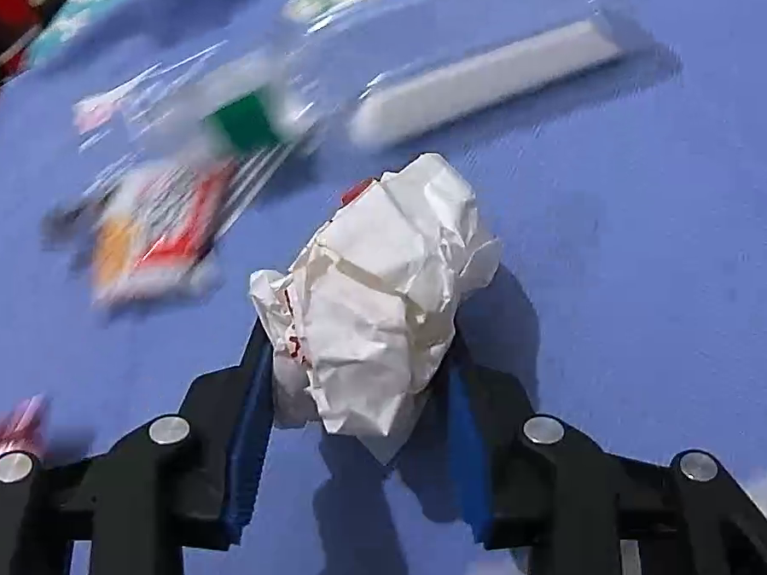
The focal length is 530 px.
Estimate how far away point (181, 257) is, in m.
0.194
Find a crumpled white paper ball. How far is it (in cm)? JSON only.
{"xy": [387, 309], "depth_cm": 9.5}
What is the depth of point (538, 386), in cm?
12.3
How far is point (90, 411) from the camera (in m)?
0.174
